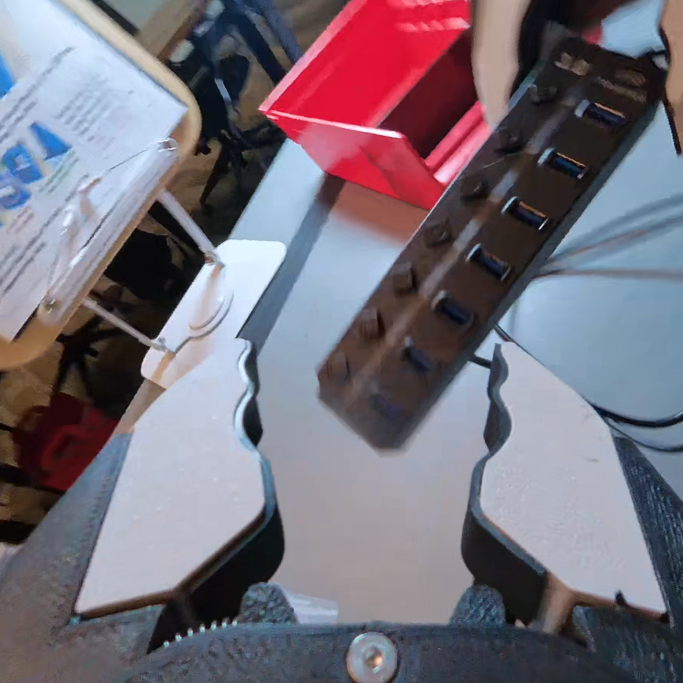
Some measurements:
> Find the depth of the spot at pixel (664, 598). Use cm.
5.4 centimetres.
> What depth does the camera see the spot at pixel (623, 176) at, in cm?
32.2 centimetres.
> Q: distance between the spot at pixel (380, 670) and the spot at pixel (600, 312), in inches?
11.5 inches.
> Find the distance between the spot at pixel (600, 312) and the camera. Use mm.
276 millimetres.
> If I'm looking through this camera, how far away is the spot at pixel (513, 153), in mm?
161 millimetres.
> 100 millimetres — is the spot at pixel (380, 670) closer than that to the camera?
Yep.
